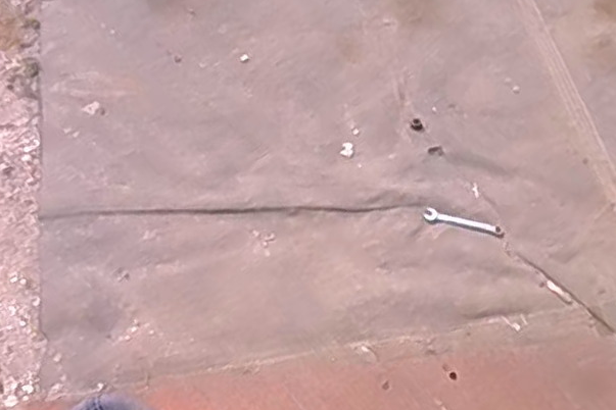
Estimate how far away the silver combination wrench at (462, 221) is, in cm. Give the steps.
Edges: (422, 213), (503, 235)
Actual size across the line of sight ≈ 11.9 cm
Size in the image = √((503 - 422)² + (235 - 213)²) = 84 px
Focal length ≈ 670 px
Distance from the camera = focal length · actual size / size in the image = 670 · 11.9 / 84 = 94.9 cm
